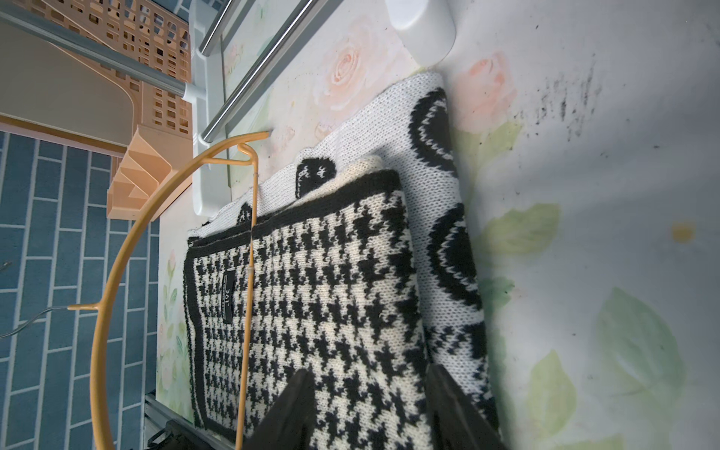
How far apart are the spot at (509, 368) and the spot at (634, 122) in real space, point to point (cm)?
14.0
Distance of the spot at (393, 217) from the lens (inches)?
5.9
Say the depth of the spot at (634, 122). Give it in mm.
128
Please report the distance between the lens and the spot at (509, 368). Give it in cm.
15.4
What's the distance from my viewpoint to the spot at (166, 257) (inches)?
23.8
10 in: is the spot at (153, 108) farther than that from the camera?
yes
